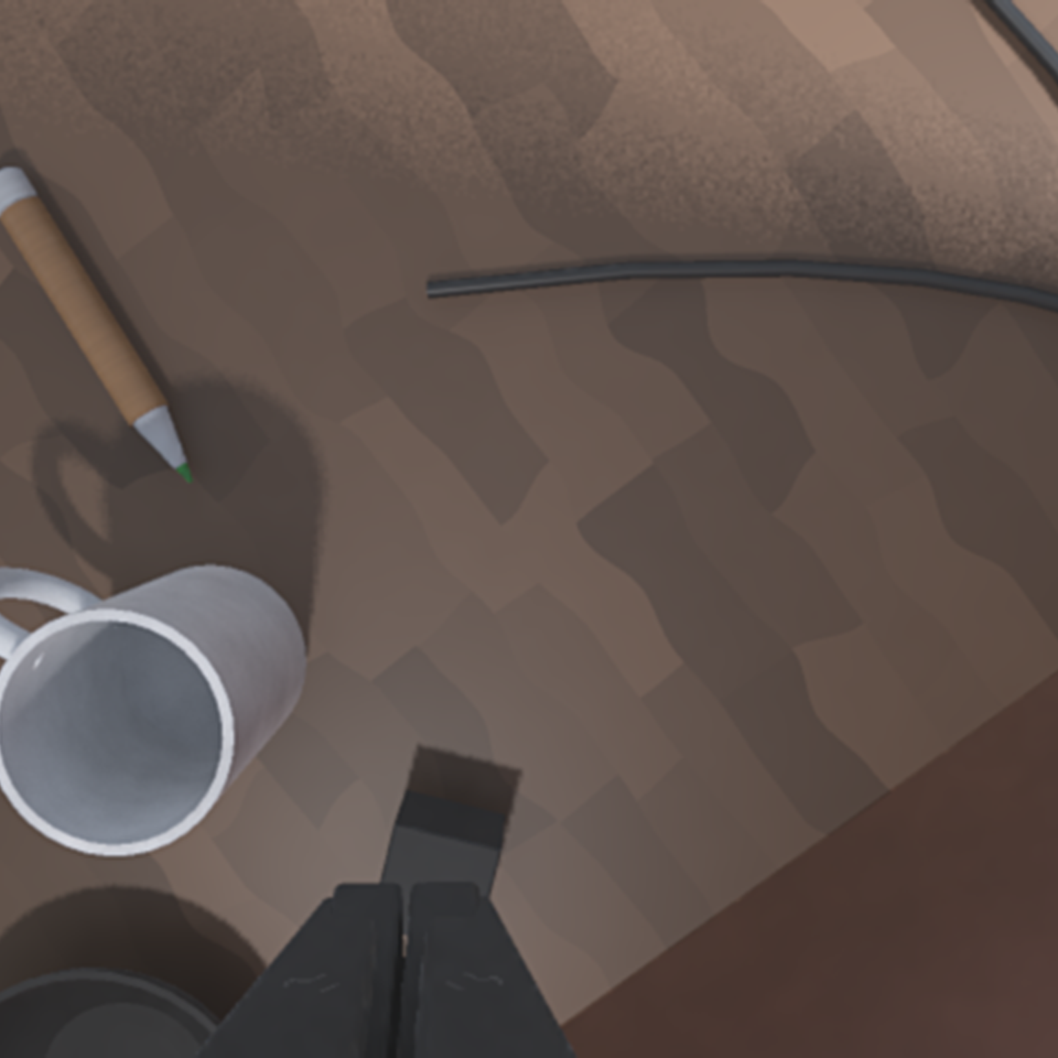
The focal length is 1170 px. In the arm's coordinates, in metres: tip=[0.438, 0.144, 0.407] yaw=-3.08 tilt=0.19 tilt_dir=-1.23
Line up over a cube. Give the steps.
Cube: pixel (441, 845)
Going straight down, the gripper lands at: (497, 578)
Gap right in the image: about -0.017 m
Gap up in the image: about -0.088 m
Image right, in the arm's axes = (cos(yaw), sin(yaw)) = (cos(-3.08), sin(-3.08)) = (-0.998, -0.062)
Image up, in the arm's axes = (-sin(yaw), cos(yaw)) = (0.062, -0.998)
Move = gap right * image right + gap up * image up = -0.017 * (-0.998, -0.062) + (-0.088) * (0.062, -0.998) = (0.012, 0.089) m
New position = tip + move = (0.438, 0.144) + (0.012, 0.089) = (0.450, 0.233) m
Length of the move = sqrt(0.012^2 + 0.089^2) = 0.090 m
Already lined up (within 0.02 m)? 0.090 >= 0.02, so no
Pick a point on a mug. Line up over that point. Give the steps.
Mug: pixel (133, 699)
Going straight down, the gripper lands at: (497, 578)
Gap right in the image: about -0.136 m
Gap up in the image: about -0.046 m
Image right, in the arm's axes = (cos(yaw), sin(yaw)) = (cos(-3.08), sin(-3.08)) = (-0.998, -0.062)
Image up, in the arm's axes = (-sin(yaw), cos(yaw)) = (0.062, -0.998)
Move = gap right * image right + gap up * image up = -0.136 * (-0.998, -0.062) + (-0.046) * (0.062, -0.998) = (0.133, 0.054) m
New position = tip + move = (0.438, 0.144) + (0.133, 0.054) = (0.571, 0.198) m
Length of the move = sqrt(0.133^2 + 0.054^2) = 0.144 m
Already lined up (within 0.02 m)? 0.144 >= 0.02, so no
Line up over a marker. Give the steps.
Marker: pixel (84, 311)
Going straight down, the gripper lands at: (497, 578)
Gap right in the image: about -0.146 m
Gap up in the image: about 0.097 m
Image right, in the arm's axes = (cos(yaw), sin(yaw)) = (cos(-3.08), sin(-3.08)) = (-0.998, -0.062)
Image up, in the arm's axes = (-sin(yaw), cos(yaw)) = (0.062, -0.998)
Move = gap right * image right + gap up * image up = -0.146 * (-0.998, -0.062) + 0.097 * (0.062, -0.998) = (0.152, -0.088) m
New position = tip + move = (0.438, 0.144) + (0.152, -0.088) = (0.590, 0.056) m
Length of the move = sqrt(0.152^2 + (-0.088)^2) = 0.176 m
Already lined up (within 0.02 m)? 0.176 >= 0.02, so no
